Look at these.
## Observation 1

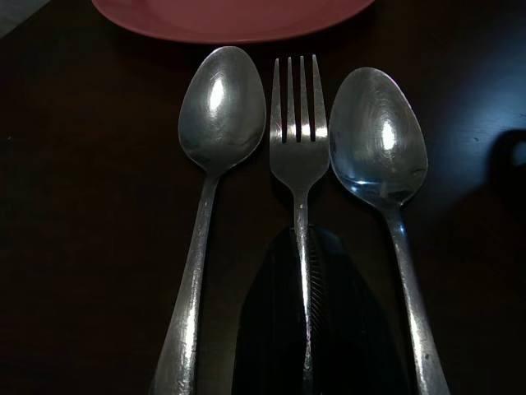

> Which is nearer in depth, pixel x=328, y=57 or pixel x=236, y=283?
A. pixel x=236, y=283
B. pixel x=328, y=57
A
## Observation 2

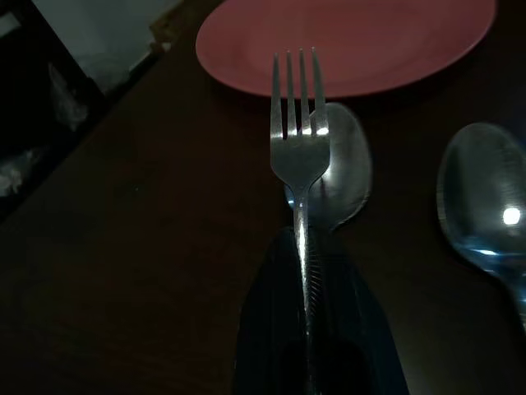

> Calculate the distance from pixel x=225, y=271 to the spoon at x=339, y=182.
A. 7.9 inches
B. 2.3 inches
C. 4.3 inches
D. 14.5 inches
B
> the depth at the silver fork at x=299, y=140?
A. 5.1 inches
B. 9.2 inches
A
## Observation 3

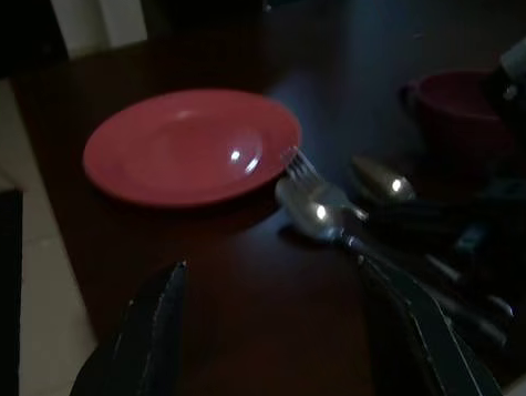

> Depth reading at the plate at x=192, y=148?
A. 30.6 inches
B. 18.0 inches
B
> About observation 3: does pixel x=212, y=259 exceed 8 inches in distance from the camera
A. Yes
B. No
A
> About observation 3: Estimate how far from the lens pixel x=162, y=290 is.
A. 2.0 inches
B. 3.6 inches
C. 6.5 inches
B
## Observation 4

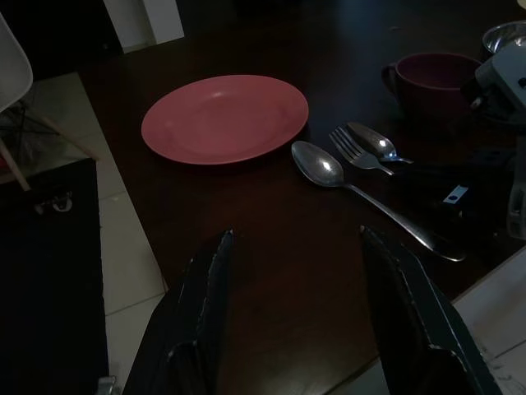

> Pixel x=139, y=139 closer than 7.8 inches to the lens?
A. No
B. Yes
A
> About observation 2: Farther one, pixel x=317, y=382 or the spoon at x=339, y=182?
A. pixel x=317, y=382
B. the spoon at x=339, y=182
B
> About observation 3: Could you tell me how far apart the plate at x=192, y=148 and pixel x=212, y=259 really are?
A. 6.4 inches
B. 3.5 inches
A
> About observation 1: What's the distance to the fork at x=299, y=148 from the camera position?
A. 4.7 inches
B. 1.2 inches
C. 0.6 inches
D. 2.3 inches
A
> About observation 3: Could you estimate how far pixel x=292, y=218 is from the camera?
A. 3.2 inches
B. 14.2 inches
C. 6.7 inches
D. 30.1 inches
B
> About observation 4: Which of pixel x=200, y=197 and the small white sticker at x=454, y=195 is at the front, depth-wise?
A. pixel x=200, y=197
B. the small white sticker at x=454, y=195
B
